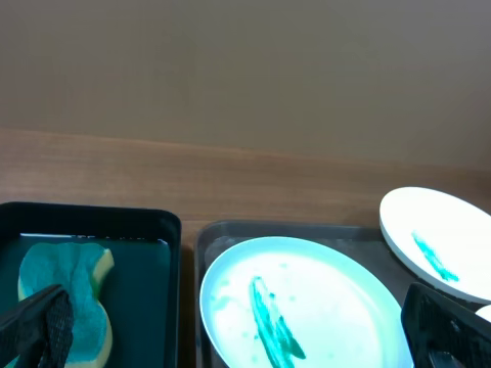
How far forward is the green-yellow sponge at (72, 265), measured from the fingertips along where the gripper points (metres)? It's 0.149 metres.
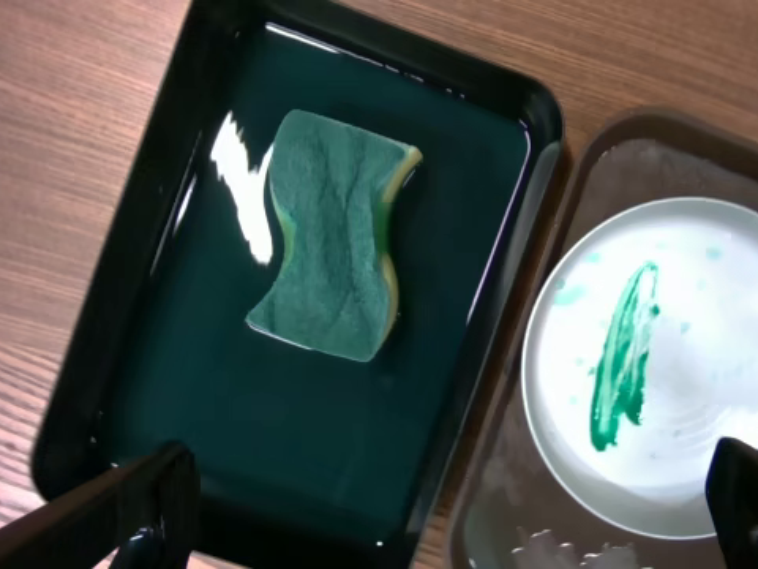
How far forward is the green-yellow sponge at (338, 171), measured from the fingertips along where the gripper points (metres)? It's 0.178 metres.
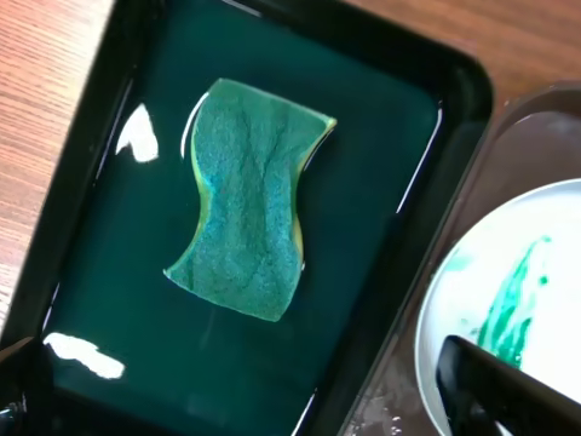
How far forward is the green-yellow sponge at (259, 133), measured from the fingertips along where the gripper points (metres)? It's 0.125 metres.
